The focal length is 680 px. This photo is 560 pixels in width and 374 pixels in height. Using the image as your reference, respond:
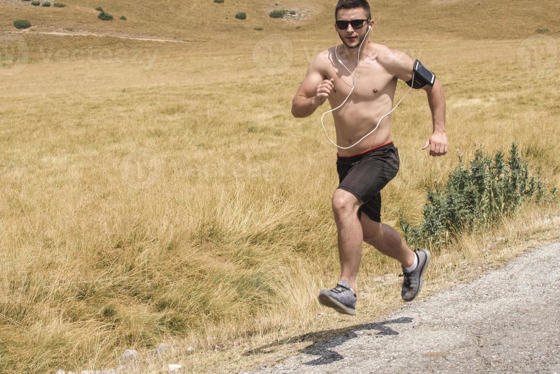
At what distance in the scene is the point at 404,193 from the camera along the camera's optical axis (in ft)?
31.4

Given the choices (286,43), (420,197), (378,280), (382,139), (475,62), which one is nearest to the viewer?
(382,139)

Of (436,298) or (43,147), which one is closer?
(436,298)

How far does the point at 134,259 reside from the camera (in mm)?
7051

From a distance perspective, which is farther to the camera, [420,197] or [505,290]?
[420,197]

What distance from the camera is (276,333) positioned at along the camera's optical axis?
17.2 ft

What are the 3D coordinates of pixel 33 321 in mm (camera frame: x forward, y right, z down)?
(5971, -2118, 1157)

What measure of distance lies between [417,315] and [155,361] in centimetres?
201

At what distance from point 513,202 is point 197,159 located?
7737mm

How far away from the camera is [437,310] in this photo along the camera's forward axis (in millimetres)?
4854

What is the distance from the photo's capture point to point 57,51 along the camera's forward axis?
244 feet

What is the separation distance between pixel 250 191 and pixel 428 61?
38.7 m

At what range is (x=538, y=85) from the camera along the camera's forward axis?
26405 mm

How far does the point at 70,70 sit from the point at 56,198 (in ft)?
148

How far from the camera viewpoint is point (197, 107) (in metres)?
25.5

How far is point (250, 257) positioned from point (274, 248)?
0.35 metres

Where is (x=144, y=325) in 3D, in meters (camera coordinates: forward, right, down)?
(6.36, -1.25, 1.28)

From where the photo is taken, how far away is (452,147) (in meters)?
12.4

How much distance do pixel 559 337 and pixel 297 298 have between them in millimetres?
2641

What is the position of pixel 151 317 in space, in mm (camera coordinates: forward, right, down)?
(6483, -1211, 1227)

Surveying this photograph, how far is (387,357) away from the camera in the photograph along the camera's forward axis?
403 centimetres

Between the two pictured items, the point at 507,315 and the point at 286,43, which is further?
the point at 286,43

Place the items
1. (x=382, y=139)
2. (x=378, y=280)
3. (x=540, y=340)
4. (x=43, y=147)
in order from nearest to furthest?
(x=540, y=340) → (x=382, y=139) → (x=378, y=280) → (x=43, y=147)
